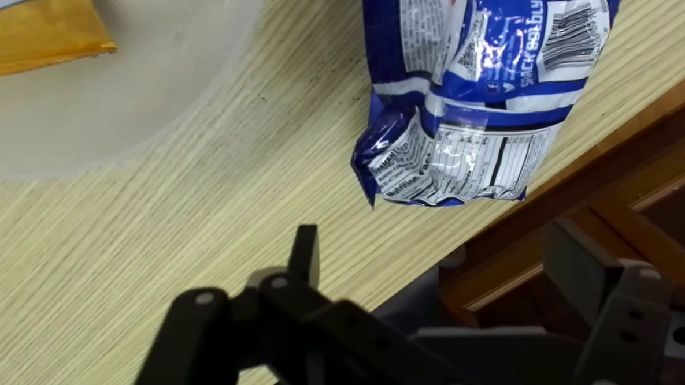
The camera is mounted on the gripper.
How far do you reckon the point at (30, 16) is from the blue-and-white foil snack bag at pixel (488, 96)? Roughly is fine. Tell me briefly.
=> About 19 centimetres, straight-line.
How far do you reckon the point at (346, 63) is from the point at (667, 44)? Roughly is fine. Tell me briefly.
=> About 19 centimetres, straight-line.
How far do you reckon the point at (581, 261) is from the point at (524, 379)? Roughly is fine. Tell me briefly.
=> About 7 centimetres, straight-line.
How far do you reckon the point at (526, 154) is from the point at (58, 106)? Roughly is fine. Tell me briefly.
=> About 21 centimetres, straight-line.
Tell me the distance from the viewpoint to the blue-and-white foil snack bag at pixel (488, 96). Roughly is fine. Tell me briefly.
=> Looks like 20 centimetres.
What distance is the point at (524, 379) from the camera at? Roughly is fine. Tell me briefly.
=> 8 centimetres from the camera.
